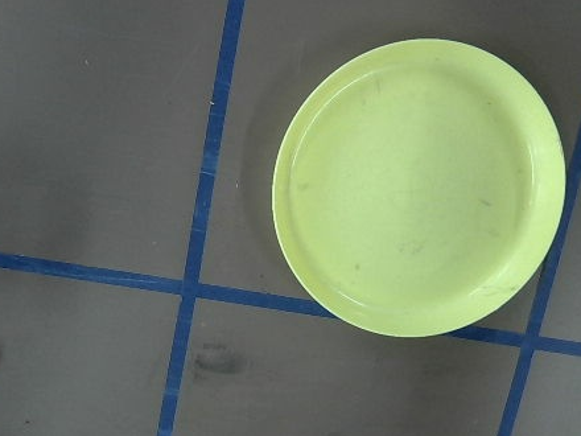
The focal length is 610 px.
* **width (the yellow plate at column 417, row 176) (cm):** 18.3
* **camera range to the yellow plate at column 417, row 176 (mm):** 386
